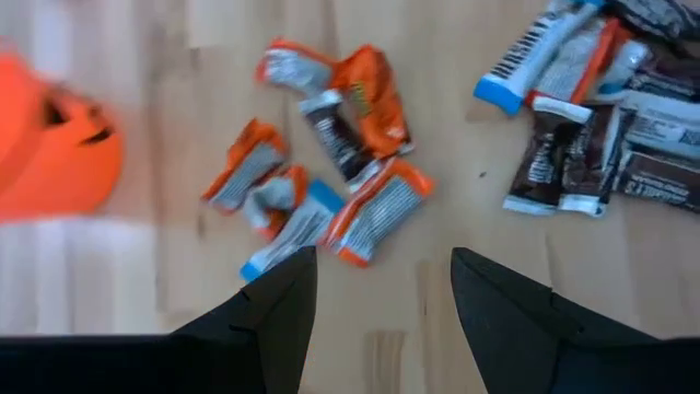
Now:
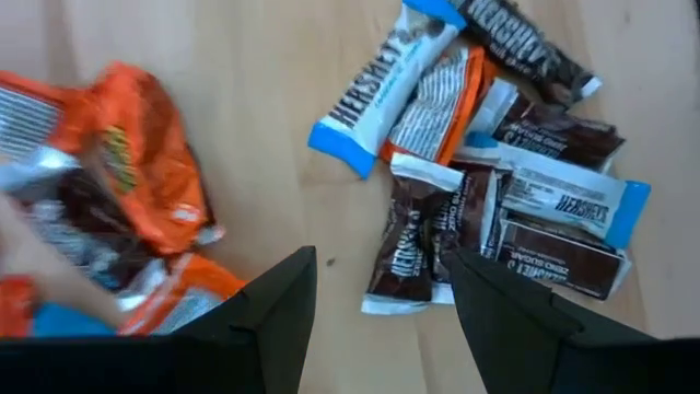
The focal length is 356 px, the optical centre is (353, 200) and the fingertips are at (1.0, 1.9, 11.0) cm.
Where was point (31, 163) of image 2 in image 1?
[317, 99]
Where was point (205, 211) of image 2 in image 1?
[405, 132]
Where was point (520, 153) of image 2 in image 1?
[645, 97]
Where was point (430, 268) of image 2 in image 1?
[559, 182]
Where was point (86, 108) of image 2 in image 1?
[343, 72]
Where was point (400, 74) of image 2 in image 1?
[547, 42]
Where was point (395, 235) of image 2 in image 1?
[533, 153]
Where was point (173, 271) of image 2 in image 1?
[384, 166]
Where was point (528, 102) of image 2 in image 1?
[656, 56]
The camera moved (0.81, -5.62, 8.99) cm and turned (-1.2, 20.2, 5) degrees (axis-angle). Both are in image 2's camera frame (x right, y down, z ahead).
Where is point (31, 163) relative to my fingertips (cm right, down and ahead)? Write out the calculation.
Match in image 1: (317, 99)
Lens distortion: small
Corrected for the turn = (317, 99) rotated by (1.2, -20.2, -5) degrees = (168, 89)
Disparity in x = 168 - 31 = 137 px
Pixels from centre = 168 - 353 = -185 px
Depth = (focal length × move right - pixels from centre × move ahead) / disparity = (356 × 0.81 - (-185) × 8.99) / 137 = (288.36 - (-1663.15)) / 137 = 1951.51 / 137 = 14.2 cm
Right of the camera ≈ -13.0 cm
Down from the camera ≈ -1.5 cm
From the fingertips = (right, down, depth) - fingertips = (-13.0, -1.5, 14.2) - (1.0, 1.9, 11.0) = (-14.0, -3.4, 3.2) cm
Between the fingers? no
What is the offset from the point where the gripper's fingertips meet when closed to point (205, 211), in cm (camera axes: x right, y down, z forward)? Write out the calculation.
Match in image 1: (405, 132)
Lens distortion: small
Corrected for the turn = (405, 132) rotated by (1.2, -20.2, -5) degrees = (271, 124)
Disparity in y = 124 - 211 = -87 px
Pixels from centre = 124 - 200 = -76 px
Depth = (focal length × move down - pixels from centre × move ahead) / disparity = (356 × (-5.62) - (-76) × 8.99) / (-87) = (-2000.72 - (-683.24)) / (-87) = -1317.48 / (-87) = 15.1 cm
Right of the camera = (x - centre x) × depth / focal length = (205 - 353) × 15.1 / 356 = -6.3 cm
Down from the camera = (y - centre y) × depth / focal length = (211 - 200) × 15.1 / 356 = 0.5 cm
From the fingertips = (right, down, depth) - fingertips = (-6.3, 0.5, 15.1) - (1.0, 1.9, 11.0) = (-7.3, -1.4, 4.1) cm
Between the fingers? no
